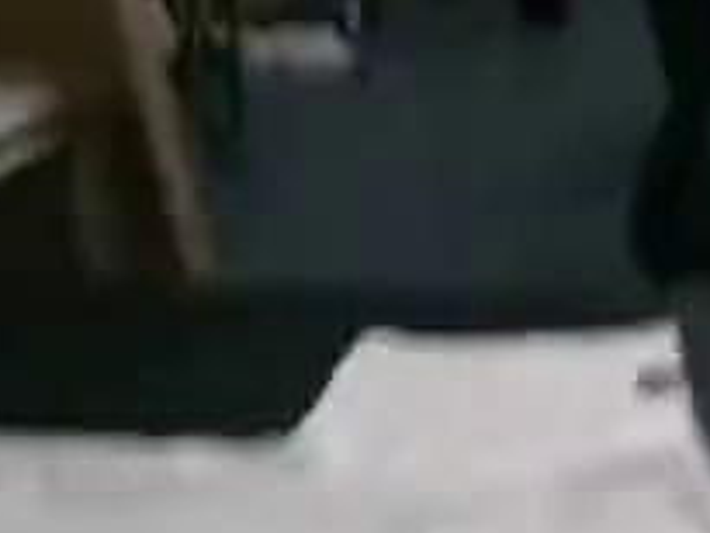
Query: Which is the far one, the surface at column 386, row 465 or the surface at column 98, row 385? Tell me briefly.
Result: That's the surface at column 98, row 385.
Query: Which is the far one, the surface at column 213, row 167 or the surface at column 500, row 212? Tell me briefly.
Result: That's the surface at column 213, row 167.
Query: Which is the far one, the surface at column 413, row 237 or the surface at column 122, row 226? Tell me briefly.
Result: That's the surface at column 413, row 237.
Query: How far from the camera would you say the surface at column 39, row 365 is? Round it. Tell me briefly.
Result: Around 0.7 meters.
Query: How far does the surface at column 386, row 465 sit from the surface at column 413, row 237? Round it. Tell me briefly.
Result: Straight line: 2.7 meters.
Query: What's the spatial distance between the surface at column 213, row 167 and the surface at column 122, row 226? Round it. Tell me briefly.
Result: 2.4 meters
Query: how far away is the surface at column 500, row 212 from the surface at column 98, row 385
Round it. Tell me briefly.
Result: Just about 2.7 meters.
